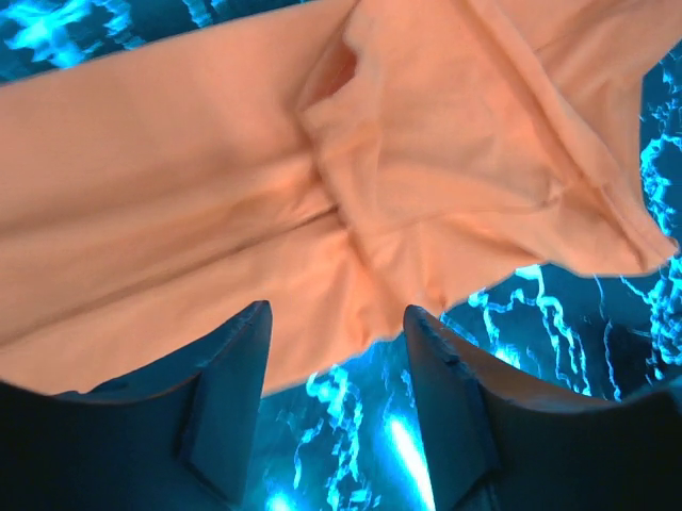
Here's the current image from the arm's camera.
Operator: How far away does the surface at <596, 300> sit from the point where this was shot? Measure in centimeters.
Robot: 34.2 centimeters
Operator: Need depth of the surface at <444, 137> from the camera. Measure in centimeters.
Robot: 24.9 centimeters
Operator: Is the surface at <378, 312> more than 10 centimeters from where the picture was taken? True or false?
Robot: true
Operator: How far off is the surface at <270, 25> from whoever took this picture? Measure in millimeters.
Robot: 223 millimeters
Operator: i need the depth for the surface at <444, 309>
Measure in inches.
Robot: 10.9 inches
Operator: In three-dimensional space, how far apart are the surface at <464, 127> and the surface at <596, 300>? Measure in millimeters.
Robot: 200 millimeters
